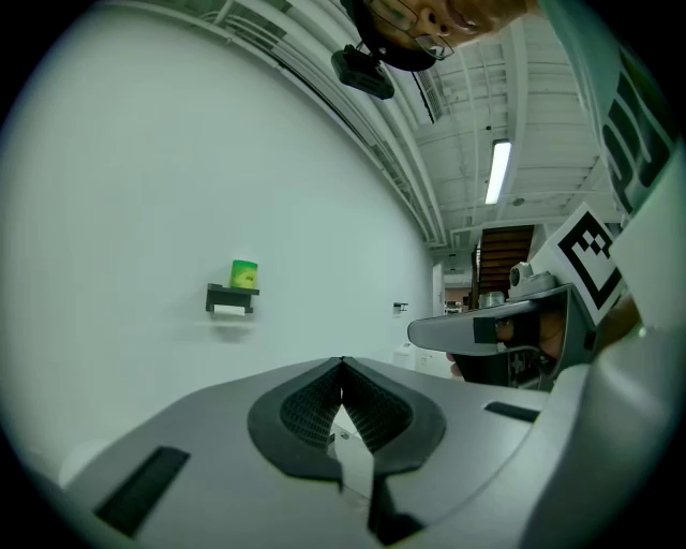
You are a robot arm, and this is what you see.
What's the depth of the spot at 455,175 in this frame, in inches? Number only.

69.6

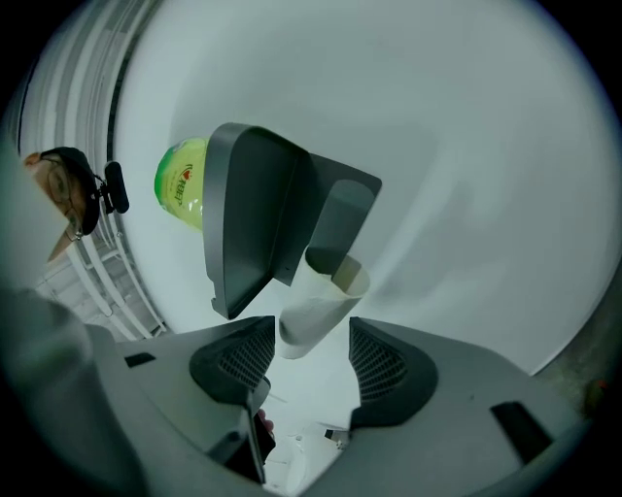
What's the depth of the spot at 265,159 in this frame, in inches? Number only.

3.7

